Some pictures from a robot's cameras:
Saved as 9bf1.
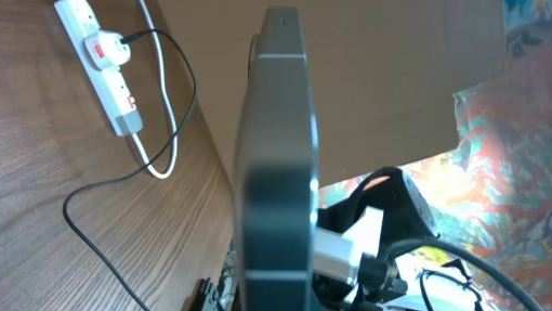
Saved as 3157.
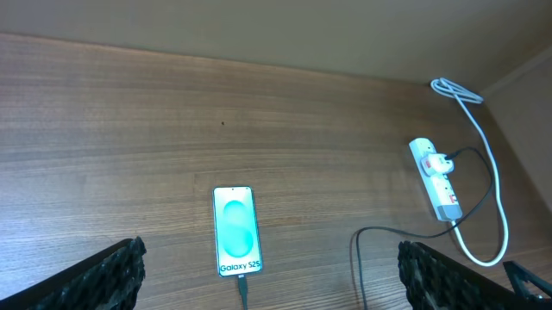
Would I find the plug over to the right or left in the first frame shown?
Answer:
left
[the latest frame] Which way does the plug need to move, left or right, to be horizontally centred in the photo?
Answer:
left
